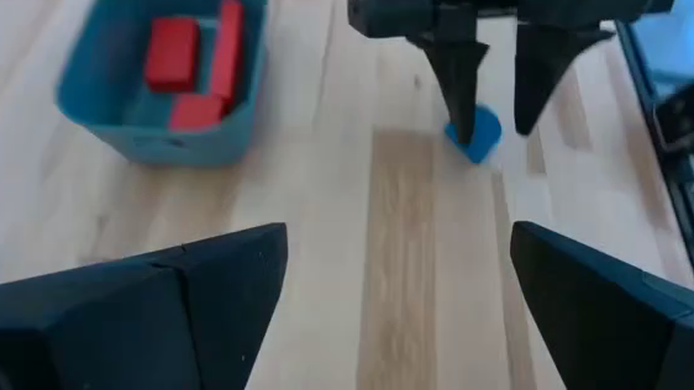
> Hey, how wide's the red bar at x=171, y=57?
1.3 inches
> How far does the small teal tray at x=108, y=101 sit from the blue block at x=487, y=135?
10.1 inches
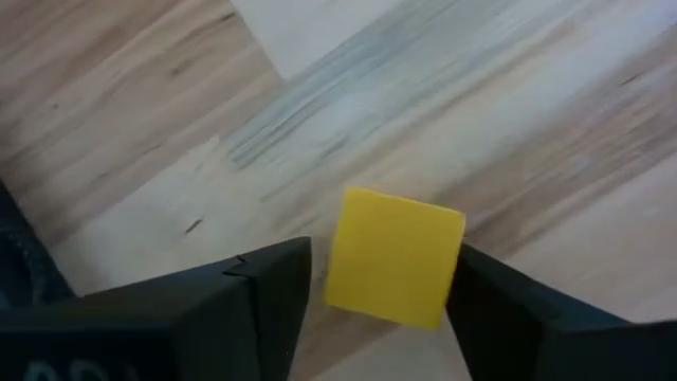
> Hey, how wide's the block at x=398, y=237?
1.2 inches
